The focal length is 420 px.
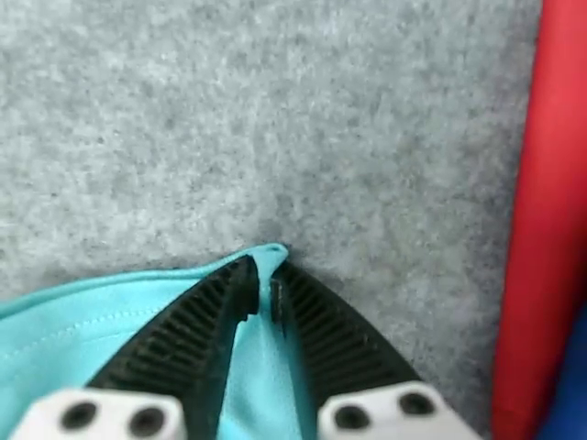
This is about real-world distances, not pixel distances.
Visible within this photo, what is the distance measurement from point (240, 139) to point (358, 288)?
55mm

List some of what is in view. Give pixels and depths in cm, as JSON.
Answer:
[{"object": "red shirt", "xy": [542, 230], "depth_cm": 10.1}]

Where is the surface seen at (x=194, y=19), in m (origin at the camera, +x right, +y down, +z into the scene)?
(-0.023, -0.048, 0.103)

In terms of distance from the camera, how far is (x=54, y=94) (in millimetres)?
111

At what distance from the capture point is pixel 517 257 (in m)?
0.106

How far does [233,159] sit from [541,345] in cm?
9.3

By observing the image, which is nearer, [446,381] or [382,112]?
[382,112]

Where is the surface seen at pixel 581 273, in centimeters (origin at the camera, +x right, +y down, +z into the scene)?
(7.2, 1.5, 10.2)

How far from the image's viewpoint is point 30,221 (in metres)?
0.123

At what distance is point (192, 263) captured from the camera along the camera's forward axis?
12.4 cm

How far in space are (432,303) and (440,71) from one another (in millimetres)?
65

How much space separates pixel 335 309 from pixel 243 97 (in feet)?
0.192

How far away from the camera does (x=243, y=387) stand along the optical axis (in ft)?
0.418

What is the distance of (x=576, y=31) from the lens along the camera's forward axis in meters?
0.089

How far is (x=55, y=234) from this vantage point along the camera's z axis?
0.124 meters

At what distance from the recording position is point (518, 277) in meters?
0.107

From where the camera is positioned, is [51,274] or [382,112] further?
[51,274]

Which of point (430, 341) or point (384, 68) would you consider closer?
point (384, 68)
